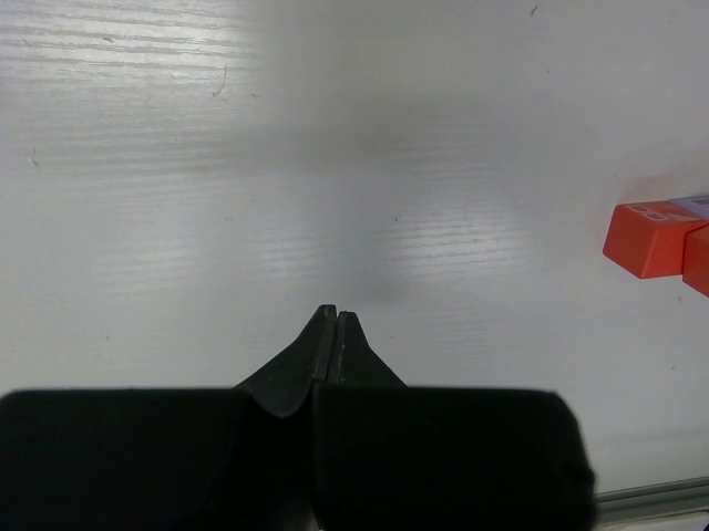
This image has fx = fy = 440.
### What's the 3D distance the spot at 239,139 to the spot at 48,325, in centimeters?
13.1 centimeters

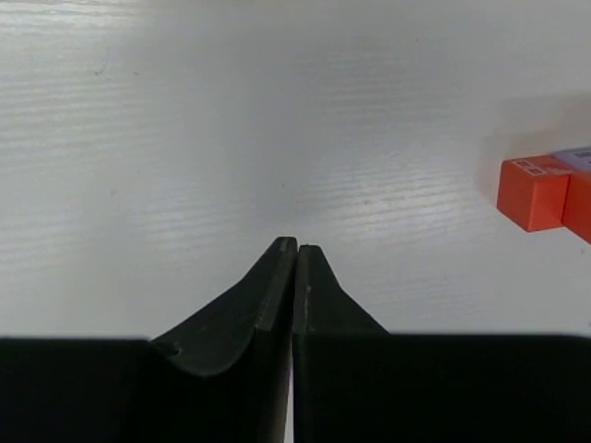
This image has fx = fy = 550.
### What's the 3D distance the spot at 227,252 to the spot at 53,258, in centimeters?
8.1 centimeters

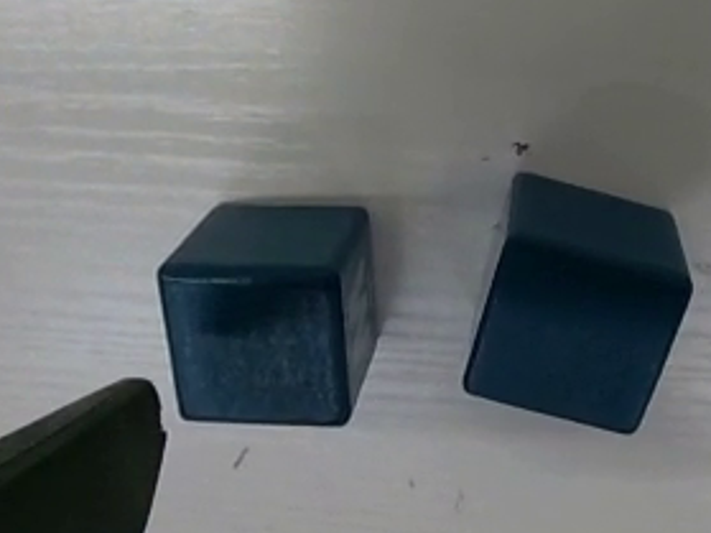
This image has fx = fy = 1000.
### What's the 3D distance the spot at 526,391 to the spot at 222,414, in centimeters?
5.1 centimeters

